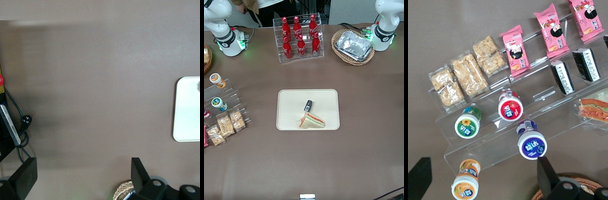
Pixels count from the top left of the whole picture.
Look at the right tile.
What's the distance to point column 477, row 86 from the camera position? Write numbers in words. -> Fifty centimetres
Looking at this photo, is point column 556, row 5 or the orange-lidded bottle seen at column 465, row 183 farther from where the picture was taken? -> Point column 556, row 5
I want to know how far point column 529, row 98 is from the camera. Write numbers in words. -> Fifty-seven centimetres
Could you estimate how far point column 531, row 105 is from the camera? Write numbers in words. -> Fifty-six centimetres
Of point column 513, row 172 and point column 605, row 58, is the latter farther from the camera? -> No
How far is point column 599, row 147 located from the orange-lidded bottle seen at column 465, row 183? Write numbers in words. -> Forty-six centimetres
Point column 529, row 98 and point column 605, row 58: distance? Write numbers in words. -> Twenty-five centimetres
